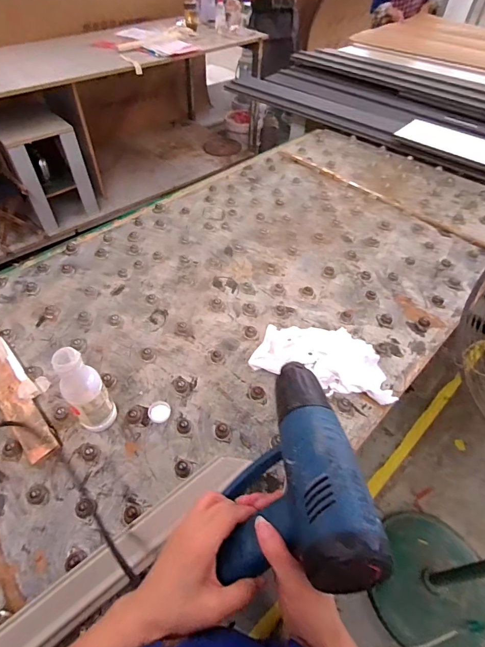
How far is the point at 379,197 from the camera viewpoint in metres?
1.056

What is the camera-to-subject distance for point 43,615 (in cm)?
43.9

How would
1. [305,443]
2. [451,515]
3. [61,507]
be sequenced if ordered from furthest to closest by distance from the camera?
[451,515], [61,507], [305,443]

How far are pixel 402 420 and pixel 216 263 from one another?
0.898m

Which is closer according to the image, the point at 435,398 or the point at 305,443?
the point at 305,443

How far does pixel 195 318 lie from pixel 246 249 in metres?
0.250

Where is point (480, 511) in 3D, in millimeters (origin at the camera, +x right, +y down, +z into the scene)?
(741, 584, 1195)

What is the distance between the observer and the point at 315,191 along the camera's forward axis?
3.526 ft

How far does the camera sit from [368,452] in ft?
4.224

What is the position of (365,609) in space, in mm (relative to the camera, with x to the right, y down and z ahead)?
(344, 801, 1076)

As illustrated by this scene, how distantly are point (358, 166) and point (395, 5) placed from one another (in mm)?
1442

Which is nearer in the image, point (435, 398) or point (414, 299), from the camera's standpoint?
point (414, 299)

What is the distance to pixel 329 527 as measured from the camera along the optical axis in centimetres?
30.1

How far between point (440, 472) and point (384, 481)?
17.3 centimetres

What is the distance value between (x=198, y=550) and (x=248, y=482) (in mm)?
88

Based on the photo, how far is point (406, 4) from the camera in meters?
1.835

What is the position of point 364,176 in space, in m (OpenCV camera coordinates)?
(0.375, -0.453, 1.114)

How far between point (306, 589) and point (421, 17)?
251.2cm

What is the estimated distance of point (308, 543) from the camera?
304 mm

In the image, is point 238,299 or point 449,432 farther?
point 449,432

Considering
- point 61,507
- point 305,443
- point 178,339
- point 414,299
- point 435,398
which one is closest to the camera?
point 305,443

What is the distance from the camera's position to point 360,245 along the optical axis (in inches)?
36.66

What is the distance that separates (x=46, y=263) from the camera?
0.860m
